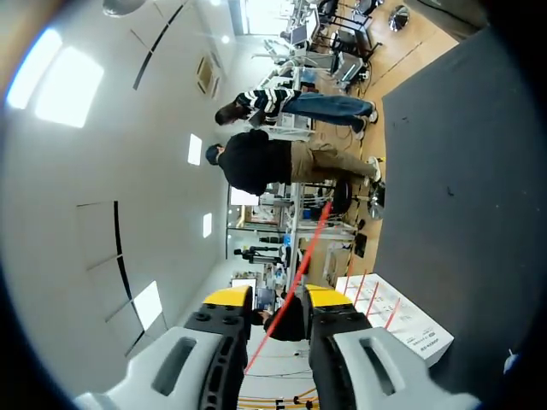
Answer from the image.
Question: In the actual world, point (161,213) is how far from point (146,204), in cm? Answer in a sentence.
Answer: The direct distance between point (161,213) and point (146,204) works out to 41.5 cm.

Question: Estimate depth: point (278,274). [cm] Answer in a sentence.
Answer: The camera is separated from point (278,274) by 199.8 cm.

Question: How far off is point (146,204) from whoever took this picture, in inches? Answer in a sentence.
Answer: The estimated depth of point (146,204) from the camera is 76.0 in.

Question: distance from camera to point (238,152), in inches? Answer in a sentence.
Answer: Looking through the camera, point (238,152) is about 48.3 in away.

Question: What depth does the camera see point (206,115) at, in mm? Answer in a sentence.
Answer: In this image, the depth of point (206,115) is roughly 3405 mm.

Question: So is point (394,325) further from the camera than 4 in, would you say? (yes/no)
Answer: yes

